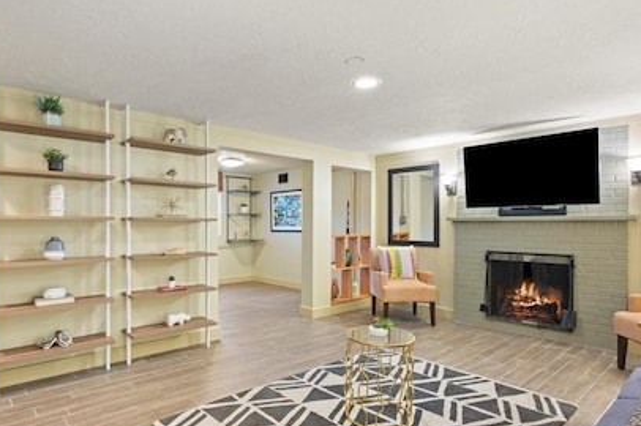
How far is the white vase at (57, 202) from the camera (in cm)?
336.3
